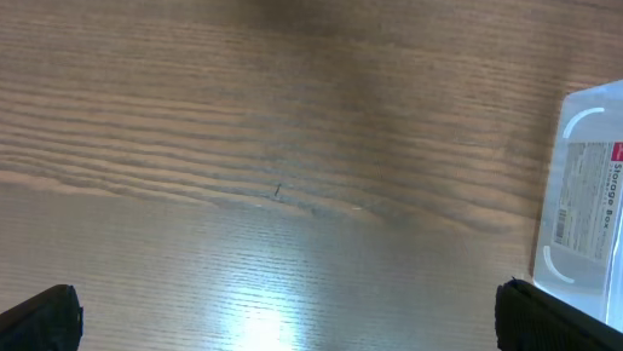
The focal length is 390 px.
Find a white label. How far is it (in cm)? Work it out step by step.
Position in the image: (595, 164)
Edges: (580, 253), (600, 143)
Size in pixels = √((600 - 580)² + (253 - 143)²) = 112 px
True size ≈ 7.4 cm
Distance from the camera = focal length × true size / size in pixels = 390 × 7.4 / 112 = 25.8 cm
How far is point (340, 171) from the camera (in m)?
0.32
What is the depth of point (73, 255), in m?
0.32
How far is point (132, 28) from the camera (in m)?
0.31
